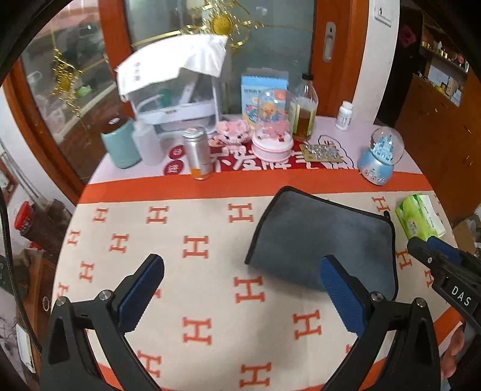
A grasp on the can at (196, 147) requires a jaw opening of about 5.0 cm.
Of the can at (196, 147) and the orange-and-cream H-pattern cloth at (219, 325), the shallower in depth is the orange-and-cream H-pattern cloth.
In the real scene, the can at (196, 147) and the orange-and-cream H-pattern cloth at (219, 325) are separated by 32.4 cm, point to point.
